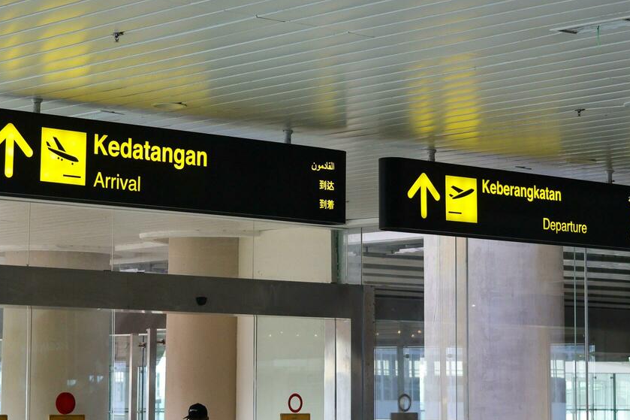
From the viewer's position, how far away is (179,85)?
8.00 meters

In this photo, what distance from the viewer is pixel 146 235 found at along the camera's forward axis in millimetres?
14386

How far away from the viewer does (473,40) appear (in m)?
6.89

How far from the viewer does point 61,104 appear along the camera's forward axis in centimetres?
864

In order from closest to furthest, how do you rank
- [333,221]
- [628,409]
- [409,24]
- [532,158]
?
[409,24]
[333,221]
[532,158]
[628,409]

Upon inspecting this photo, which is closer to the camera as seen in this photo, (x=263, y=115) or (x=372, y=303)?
(x=263, y=115)

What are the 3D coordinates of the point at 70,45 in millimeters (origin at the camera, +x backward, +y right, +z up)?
(-7003, -1309, 880)

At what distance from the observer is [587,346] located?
1302cm

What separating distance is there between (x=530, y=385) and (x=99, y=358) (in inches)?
175

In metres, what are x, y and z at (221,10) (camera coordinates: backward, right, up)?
(-6.32, -0.45, 0.96)

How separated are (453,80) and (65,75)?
230 cm

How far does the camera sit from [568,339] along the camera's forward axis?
13164 millimetres

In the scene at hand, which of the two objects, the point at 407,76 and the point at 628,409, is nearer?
the point at 407,76

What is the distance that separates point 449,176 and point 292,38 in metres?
2.33

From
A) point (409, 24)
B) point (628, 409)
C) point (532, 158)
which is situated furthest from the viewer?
point (628, 409)

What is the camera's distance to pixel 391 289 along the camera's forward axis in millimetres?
14405

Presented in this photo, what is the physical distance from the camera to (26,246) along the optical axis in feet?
37.7

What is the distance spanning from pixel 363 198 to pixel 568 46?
20.0 feet

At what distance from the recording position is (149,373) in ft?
59.0

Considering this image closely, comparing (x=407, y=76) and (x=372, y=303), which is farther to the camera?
(x=372, y=303)

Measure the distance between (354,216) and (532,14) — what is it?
8.10m

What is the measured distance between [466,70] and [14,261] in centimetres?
528

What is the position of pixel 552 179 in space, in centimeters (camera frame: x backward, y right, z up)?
(-948, 172, 22)
